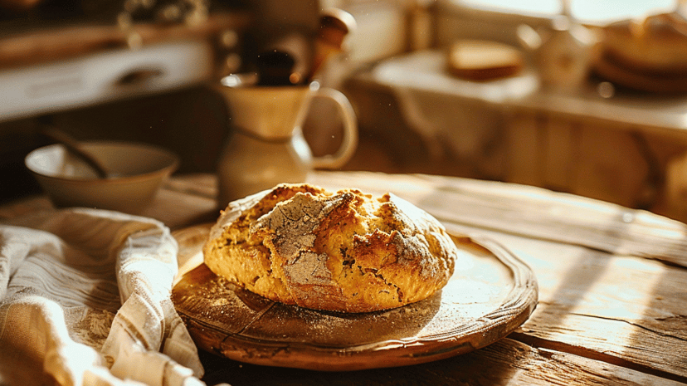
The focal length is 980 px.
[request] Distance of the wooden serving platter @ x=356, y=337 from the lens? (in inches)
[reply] It's roughly 32.9 in from the lens.
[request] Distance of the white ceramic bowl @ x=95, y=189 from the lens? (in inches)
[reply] It's roughly 42.1 in from the lens.
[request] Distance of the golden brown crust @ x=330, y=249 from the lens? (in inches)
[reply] It's roughly 34.4 in from the lens.
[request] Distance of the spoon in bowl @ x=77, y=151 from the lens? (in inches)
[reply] It's roughly 43.8 in from the lens.
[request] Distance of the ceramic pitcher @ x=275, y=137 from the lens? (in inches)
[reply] It's roughly 43.2 in from the lens.
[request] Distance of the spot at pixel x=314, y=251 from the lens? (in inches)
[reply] It's roughly 34.4 in from the lens.
